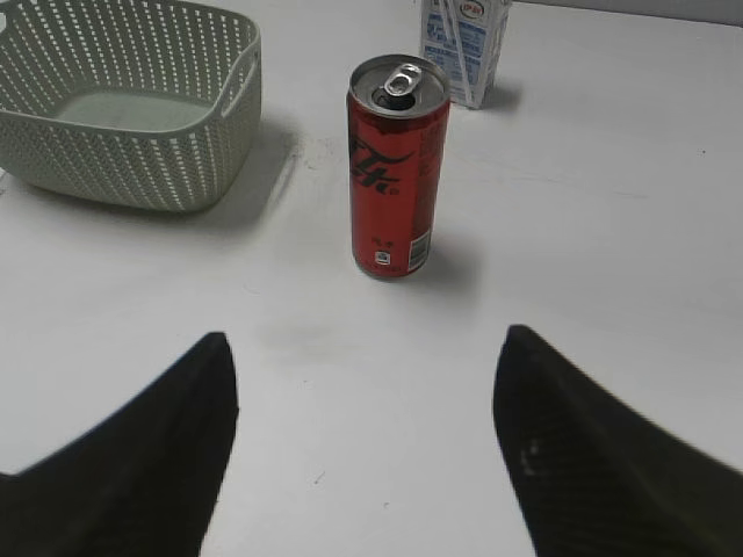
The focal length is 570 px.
Calculate the tool-frame translation, excluding approach, that aligns the gripper with the can at <398, 92>.

1.9 cm to the right and 3.0 cm up.

What advance is still needed to bring the fingertips level with the can at <398, 92>?

About 19.8 cm.

